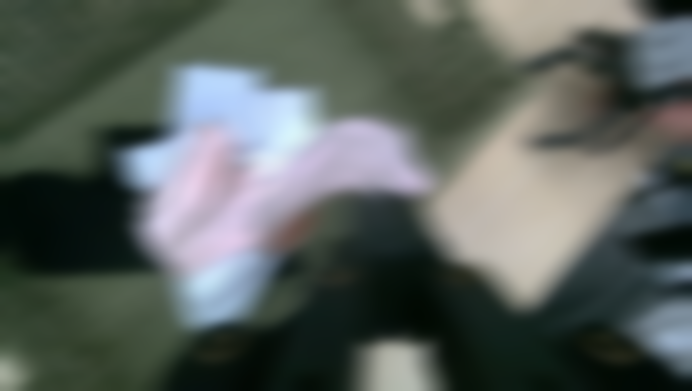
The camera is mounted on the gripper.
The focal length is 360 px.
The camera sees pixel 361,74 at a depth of 35.1cm.
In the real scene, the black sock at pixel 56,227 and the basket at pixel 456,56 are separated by 34.4cm, point to point.
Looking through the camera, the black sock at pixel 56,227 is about 26.7cm away.
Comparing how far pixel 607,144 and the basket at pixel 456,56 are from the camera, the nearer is the basket at pixel 456,56.
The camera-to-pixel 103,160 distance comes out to 28.1cm.
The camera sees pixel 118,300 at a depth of 28.2cm.
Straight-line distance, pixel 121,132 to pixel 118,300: 13.6cm.
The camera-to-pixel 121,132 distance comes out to 28.6cm.
